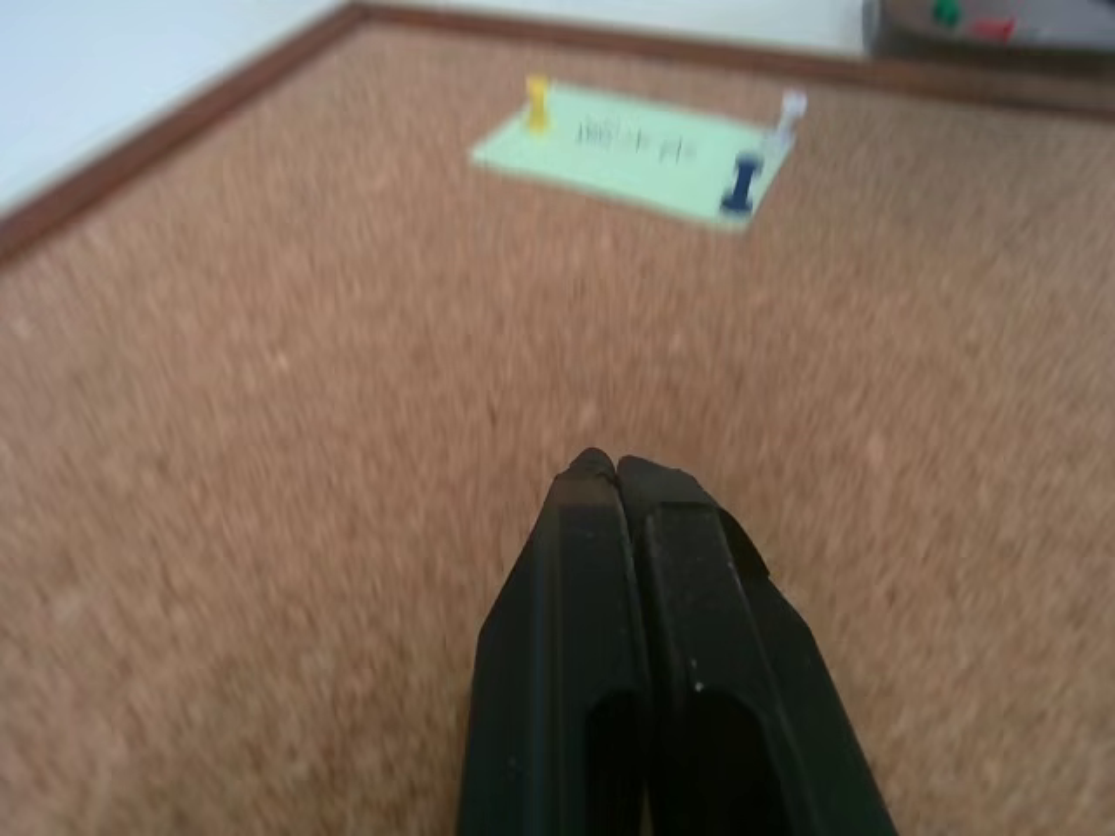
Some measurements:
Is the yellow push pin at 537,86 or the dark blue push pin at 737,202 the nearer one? dark blue push pin
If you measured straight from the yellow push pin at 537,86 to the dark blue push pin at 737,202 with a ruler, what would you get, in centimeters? 7.9
